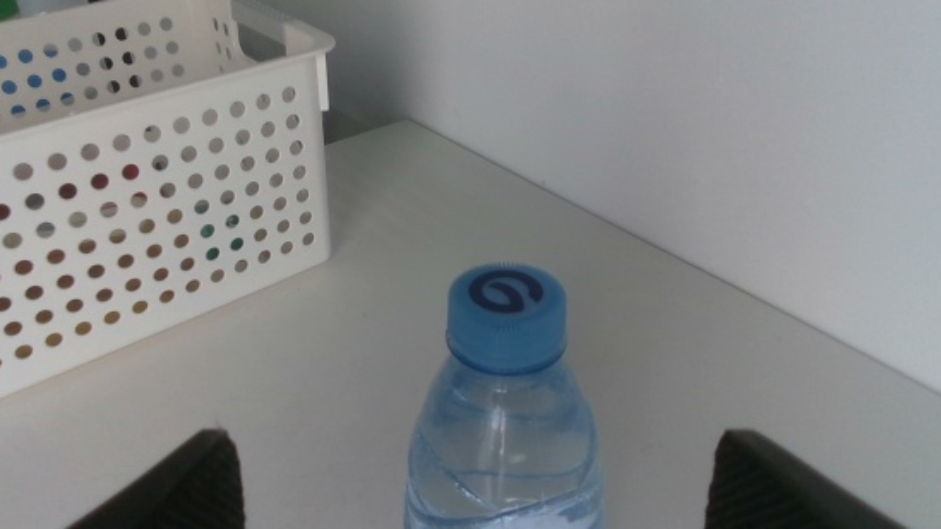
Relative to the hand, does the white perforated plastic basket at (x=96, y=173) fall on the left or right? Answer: left
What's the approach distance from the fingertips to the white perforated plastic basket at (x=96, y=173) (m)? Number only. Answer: 0.277
